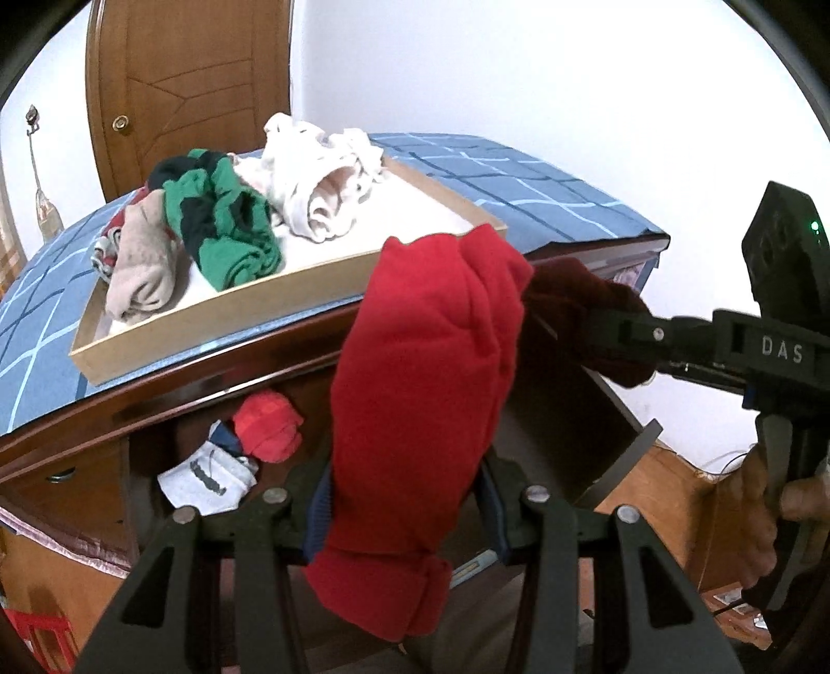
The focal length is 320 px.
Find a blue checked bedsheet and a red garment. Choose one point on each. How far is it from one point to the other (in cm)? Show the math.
Blue checked bedsheet: pixel (543, 204), depth: about 33.0 cm
Red garment: pixel (428, 361), depth: about 8.1 cm
Gap in the image plane: about 24.5 cm
Depth gap = 33.0 - 8.1 = 24.9 cm
Total distance = sqrt(gap in the image plane^2 + depth gap^2) = sqrt(24.5^2 + 24.9^2) = 34.9 cm
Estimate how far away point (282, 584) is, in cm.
4.7
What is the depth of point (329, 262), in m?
0.155
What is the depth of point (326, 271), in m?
0.158
